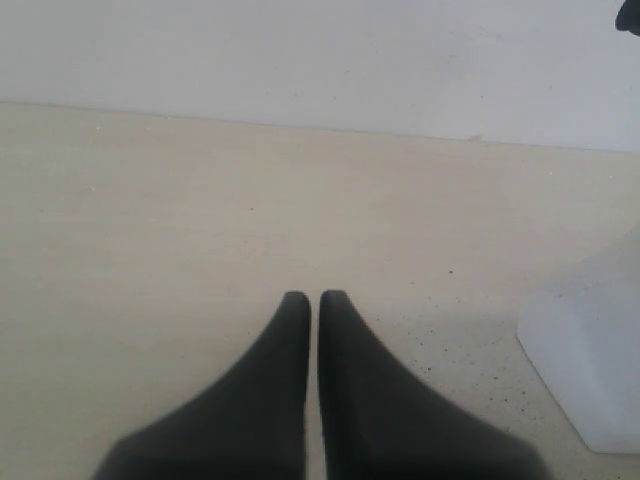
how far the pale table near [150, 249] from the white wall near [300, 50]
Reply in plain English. Best guess: 13.2in.
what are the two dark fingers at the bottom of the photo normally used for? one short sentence they're used to grip and pick things up.
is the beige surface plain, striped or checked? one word plain
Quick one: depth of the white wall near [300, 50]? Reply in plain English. Roughly 24.6in from the viewpoint.
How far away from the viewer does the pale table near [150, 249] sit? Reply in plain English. Somewhere near 16.8in.
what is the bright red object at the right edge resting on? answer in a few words it's white, not red, and on the beige surface
